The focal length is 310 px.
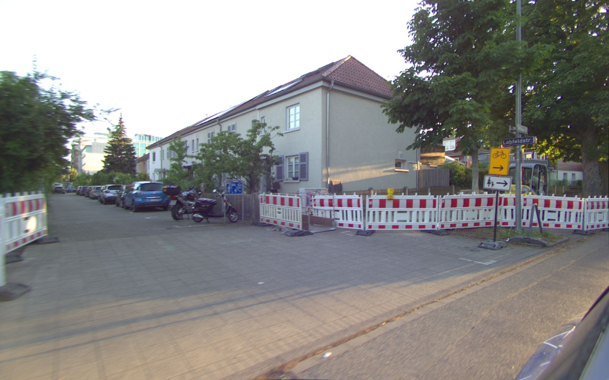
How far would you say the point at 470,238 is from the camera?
825cm

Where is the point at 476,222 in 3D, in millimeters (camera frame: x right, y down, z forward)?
(5285, 1048, 9443)

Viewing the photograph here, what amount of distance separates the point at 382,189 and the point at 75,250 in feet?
38.3

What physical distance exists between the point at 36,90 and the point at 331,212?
956cm

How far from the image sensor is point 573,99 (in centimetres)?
1714

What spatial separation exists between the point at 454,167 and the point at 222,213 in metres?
14.0

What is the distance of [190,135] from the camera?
2873cm

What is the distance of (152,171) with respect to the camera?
39606 mm

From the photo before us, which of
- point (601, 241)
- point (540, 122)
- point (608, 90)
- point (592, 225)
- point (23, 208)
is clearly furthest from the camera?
point (540, 122)

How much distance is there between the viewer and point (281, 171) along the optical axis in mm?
17268

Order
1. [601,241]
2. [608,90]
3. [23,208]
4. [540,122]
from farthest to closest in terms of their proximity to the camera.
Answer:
1. [540,122]
2. [608,90]
3. [601,241]
4. [23,208]

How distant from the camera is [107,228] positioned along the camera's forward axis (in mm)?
9789

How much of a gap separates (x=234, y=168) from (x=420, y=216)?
307 inches

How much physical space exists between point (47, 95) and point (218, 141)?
6361mm

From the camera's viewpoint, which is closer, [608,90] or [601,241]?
[601,241]

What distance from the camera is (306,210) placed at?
11356 mm

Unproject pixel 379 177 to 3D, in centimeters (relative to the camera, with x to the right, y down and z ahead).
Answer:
(437, -49, 1745)

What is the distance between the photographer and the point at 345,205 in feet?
31.8

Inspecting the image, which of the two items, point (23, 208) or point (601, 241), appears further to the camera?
point (601, 241)

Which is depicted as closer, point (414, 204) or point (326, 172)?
point (414, 204)

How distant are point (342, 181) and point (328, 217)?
373 centimetres

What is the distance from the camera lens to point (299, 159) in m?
16.0

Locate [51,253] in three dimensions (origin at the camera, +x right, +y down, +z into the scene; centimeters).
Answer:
(-494, 129, 625)
